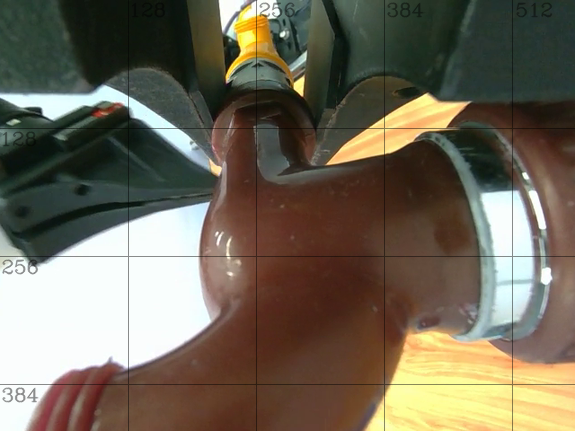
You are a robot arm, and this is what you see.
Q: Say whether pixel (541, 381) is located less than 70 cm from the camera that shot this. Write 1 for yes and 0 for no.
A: 1
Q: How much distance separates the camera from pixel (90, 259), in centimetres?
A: 70.2
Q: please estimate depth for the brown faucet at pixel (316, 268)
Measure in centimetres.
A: 6.0
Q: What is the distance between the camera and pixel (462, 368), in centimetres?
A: 40.9
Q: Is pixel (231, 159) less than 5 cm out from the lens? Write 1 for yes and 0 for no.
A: 0
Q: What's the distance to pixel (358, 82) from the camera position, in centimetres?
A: 6.5
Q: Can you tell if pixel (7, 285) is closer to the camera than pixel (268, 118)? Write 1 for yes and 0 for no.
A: 0
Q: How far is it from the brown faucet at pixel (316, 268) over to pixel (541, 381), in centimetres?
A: 38.7
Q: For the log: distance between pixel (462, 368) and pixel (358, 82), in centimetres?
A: 42.3
